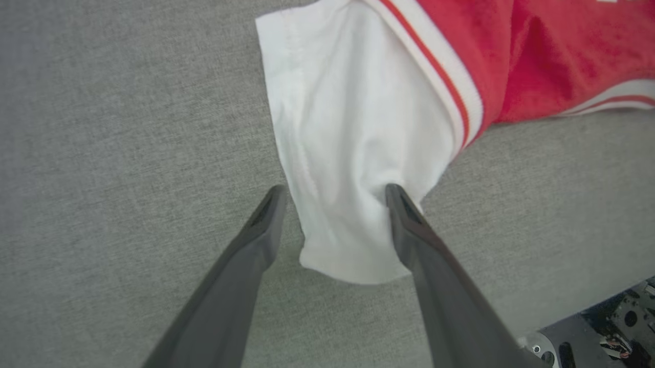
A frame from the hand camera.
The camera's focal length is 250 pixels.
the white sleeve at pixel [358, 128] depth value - 102 millimetres.
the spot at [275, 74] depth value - 117 millimetres.
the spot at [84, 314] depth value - 119 millimetres.
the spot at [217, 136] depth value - 120 millimetres.
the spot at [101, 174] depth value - 117 millimetres.
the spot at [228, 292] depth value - 62 millimetres.
